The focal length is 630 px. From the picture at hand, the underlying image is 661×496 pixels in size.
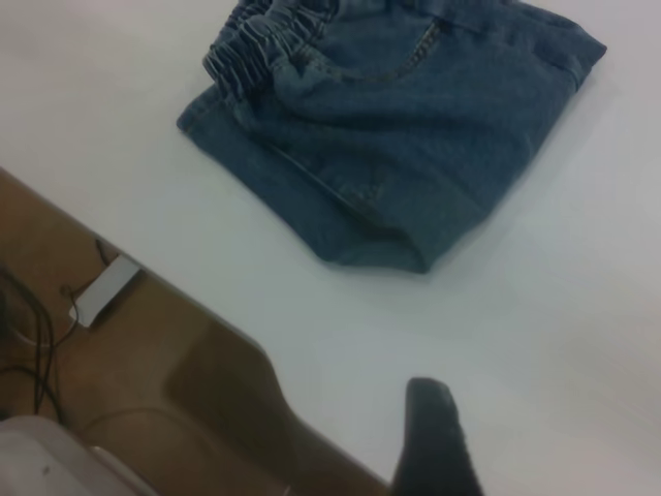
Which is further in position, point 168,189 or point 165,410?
point 165,410

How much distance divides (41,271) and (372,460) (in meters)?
1.06

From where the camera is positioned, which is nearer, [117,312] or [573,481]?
[573,481]

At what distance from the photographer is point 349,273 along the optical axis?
44.2 centimetres

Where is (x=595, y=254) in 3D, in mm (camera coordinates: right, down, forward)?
(188, 1, 442)

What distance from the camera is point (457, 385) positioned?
1.327 feet

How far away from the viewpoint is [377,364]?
413 millimetres

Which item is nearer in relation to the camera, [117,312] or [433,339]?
[433,339]

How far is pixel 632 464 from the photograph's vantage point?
1.248 feet

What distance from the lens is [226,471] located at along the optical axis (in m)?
1.07

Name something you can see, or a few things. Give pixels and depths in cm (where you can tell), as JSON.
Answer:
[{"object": "small white block", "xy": [103, 291], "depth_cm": 121.6}, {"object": "pants", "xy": [403, 135]}]

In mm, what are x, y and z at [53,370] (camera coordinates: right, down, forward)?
(-506, 218, 1179)

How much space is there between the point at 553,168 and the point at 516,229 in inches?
2.37

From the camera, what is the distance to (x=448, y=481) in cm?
9.2

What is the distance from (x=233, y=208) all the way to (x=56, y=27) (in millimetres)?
250

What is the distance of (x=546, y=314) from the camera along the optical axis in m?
0.42

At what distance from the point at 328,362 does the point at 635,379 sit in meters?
0.19

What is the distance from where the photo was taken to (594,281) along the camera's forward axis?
0.43m
